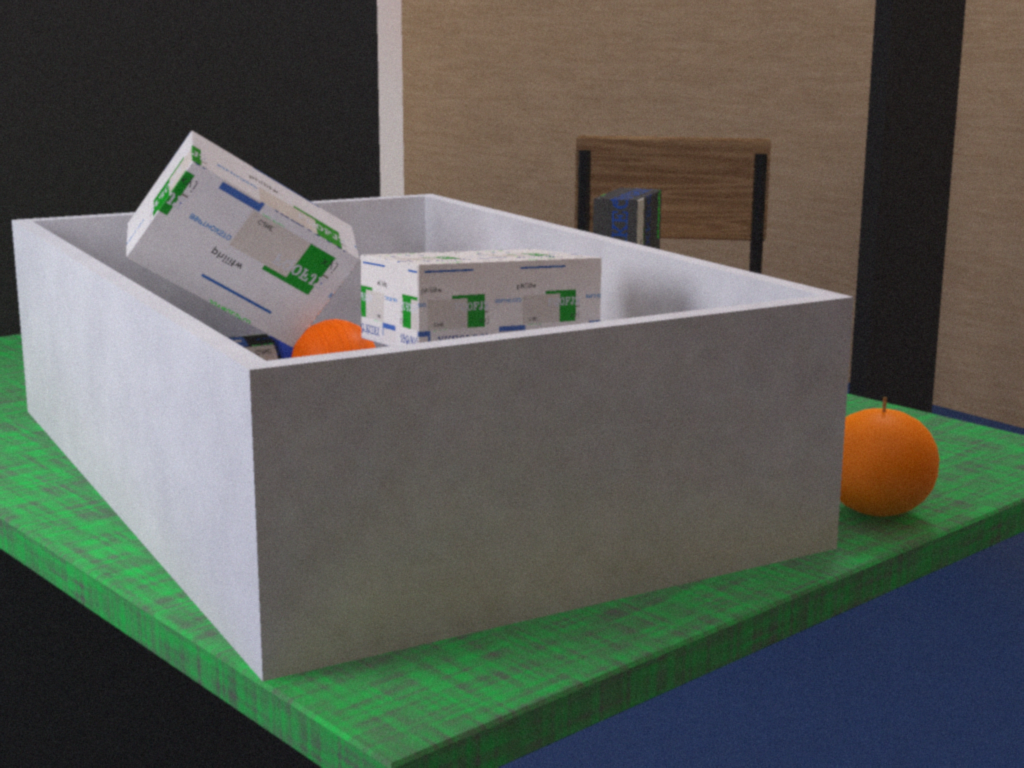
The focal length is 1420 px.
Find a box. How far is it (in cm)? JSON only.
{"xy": [241, 240], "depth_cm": 117.5}
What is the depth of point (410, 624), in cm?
78.8
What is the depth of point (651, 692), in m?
0.789
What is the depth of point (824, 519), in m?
0.930
